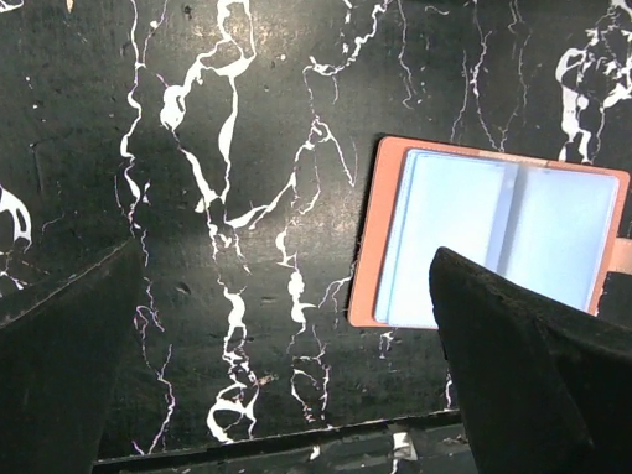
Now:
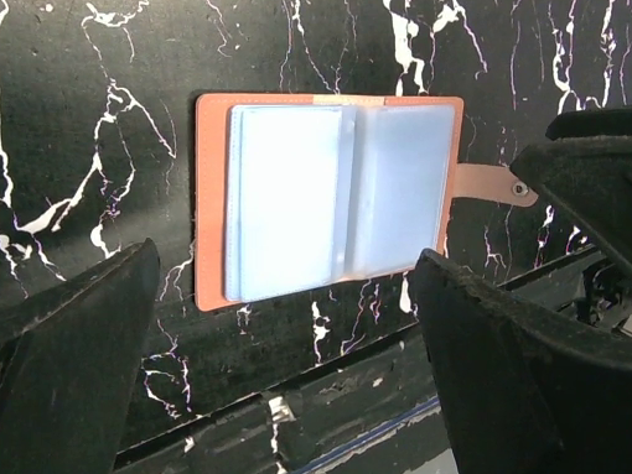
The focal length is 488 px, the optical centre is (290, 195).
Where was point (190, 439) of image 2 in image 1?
[317, 448]
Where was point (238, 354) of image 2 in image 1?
[374, 377]
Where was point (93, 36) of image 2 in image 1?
[309, 81]
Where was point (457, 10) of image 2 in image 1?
[631, 89]
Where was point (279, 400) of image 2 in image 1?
[403, 436]
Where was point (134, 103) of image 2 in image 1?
[330, 136]
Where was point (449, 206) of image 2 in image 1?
[603, 279]
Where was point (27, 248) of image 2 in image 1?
[228, 239]
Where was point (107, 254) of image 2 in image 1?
[285, 257]
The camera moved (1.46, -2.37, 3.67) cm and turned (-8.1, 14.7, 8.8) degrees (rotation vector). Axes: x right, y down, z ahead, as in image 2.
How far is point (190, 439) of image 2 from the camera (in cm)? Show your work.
In image 1: (317, 448)
Lens distortion: small
With the camera's turn undone = (317, 448) rotated by (8.1, -14.7, -8.8) degrees = (225, 370)
Disparity in y = 370 - 439 = -69 px
Pixels from centre = 370 - 195 = 175 px
Depth = (focal length * move down - pixels from centre * move ahead) / disparity = (488 * (-2.37) - 175 * 3.67) / (-69) = (-1156.56 - 642.25) / (-69) = -1798.81 / (-69) = 26.1 cm
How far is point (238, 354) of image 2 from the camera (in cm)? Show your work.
In image 1: (374, 377)
Lens distortion: small
With the camera's turn undone = (374, 377) rotated by (8.1, -14.7, -8.8) degrees = (268, 295)
Disparity in y = 295 - 354 = -59 px
Pixels from centre = 295 - 195 = 100 px
Depth = (focal length * move down - pixels from centre * move ahead) / disparity = (488 * (-2.37) - 100 * 3.67) / (-59) = (-1156.56 - 367) / (-59) = -1523.56 / (-59) = 25.8 cm
